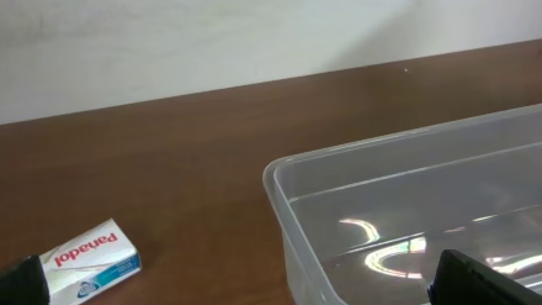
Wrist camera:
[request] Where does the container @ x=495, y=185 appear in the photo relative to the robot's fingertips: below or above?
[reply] In the photo, the container @ x=495, y=185 is above the robot's fingertips.
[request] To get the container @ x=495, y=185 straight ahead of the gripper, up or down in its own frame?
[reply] It's down in the gripper's frame.
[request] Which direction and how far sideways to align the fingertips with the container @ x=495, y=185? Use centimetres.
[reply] Estimate: 20.4 centimetres right.
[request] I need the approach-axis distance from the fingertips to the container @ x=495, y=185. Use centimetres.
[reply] About 19.9 centimetres.
